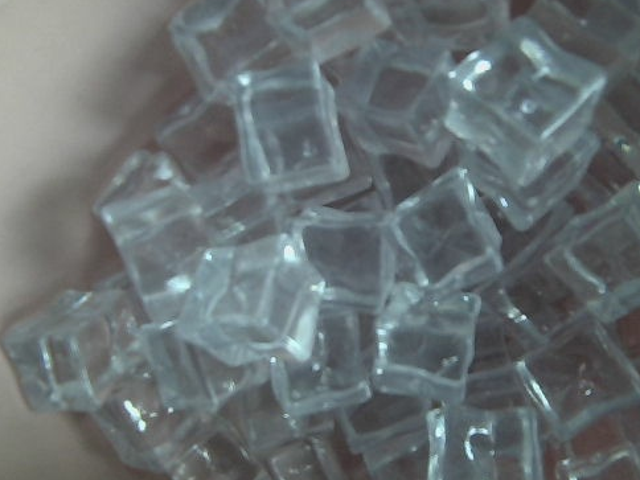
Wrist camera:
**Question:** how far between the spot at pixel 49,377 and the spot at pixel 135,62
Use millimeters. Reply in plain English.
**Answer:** That's roughly 76 millimetres.

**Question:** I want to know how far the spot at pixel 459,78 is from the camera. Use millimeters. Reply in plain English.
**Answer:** I'd say 127 millimetres.

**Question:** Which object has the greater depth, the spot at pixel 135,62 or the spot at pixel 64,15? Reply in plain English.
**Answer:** Looks like the spot at pixel 135,62.

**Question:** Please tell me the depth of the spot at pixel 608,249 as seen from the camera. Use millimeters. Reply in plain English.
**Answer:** About 137 millimetres from the camera.

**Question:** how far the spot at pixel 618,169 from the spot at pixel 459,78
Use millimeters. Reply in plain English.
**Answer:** ~44 millimetres

